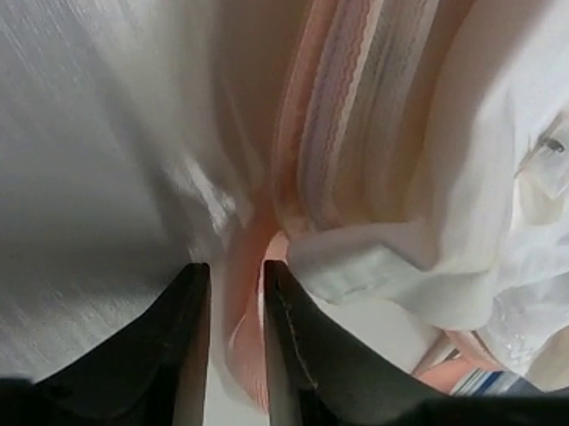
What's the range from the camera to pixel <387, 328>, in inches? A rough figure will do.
Close to 10 in.
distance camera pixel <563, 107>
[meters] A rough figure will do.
It's roughly 0.17 m from the lens.
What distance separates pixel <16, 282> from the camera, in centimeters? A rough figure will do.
It's roughly 11 cm from the lens.
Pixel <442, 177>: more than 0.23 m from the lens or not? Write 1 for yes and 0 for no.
0
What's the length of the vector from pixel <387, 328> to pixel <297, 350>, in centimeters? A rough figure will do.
Around 16 cm, point to point.
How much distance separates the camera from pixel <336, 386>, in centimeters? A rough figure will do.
That's 8 cm.
